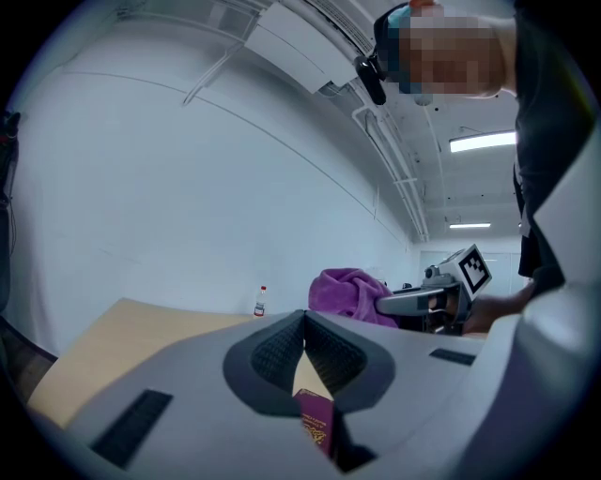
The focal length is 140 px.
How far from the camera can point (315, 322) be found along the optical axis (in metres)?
0.092

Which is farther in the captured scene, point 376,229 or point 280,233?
point 376,229

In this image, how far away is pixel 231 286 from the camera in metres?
0.859

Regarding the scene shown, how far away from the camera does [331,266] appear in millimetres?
1464

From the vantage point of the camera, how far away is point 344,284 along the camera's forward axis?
0.659 ft

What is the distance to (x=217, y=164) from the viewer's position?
2.607ft

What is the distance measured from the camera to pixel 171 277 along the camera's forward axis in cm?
63.5

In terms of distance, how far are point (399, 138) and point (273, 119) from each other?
6.355ft

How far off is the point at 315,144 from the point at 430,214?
4.455 metres

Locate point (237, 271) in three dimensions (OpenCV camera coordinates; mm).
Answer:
(-418, 206, 888)

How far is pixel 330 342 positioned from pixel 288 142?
56.39 inches

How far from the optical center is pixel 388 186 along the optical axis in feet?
8.724

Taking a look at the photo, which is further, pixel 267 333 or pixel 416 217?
pixel 416 217

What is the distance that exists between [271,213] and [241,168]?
39.5cm

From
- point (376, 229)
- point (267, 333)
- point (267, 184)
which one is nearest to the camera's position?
point (267, 333)

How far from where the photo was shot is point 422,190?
2933 mm

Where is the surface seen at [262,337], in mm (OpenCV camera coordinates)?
(-19, 50, 64)

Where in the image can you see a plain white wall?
(141,187)
